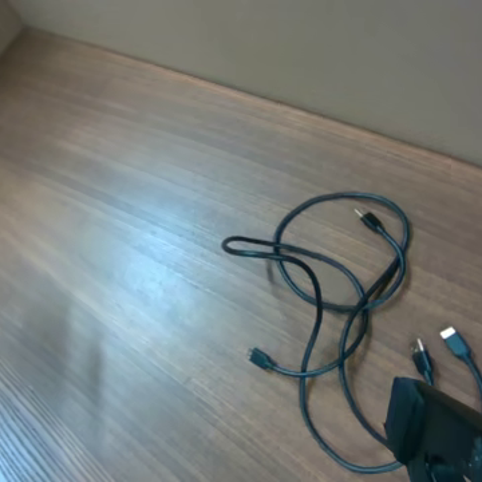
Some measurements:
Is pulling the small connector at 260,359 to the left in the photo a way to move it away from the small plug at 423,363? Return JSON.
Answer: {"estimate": "yes"}
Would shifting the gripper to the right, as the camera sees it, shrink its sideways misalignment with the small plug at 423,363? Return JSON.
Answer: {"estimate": "yes"}
